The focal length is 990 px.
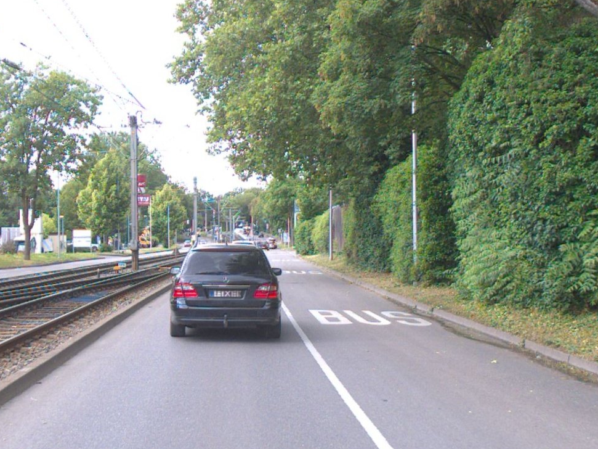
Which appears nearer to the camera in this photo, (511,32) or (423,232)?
(511,32)

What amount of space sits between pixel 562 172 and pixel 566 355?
4.27 metres

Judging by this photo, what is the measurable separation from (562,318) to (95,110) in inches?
2404

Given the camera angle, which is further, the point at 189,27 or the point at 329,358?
the point at 189,27

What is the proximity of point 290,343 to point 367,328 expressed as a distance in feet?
10.5

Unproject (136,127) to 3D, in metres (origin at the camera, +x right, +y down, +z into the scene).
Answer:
(-8.45, -4.76, 51.19)

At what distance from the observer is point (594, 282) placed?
666 inches

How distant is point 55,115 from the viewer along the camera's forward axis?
7328cm

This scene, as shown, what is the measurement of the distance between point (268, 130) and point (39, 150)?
1590 inches

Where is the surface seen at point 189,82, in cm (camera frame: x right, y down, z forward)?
(-476, -589, 4328)

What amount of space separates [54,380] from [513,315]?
949 centimetres

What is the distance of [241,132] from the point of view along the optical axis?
39.7m

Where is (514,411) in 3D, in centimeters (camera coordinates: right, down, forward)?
(195, 162, 916)

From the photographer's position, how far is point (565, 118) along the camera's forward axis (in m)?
17.0

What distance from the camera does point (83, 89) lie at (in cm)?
7646

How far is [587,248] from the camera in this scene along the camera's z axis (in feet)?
55.7

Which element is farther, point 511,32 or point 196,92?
point 196,92

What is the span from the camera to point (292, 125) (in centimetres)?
4019

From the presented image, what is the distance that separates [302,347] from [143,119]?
37.8 m

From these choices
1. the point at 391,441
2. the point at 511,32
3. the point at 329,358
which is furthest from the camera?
the point at 511,32

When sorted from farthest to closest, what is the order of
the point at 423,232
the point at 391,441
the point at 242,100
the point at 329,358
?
the point at 242,100, the point at 423,232, the point at 329,358, the point at 391,441

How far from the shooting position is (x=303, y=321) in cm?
1956

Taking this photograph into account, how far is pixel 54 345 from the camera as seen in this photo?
13420 mm
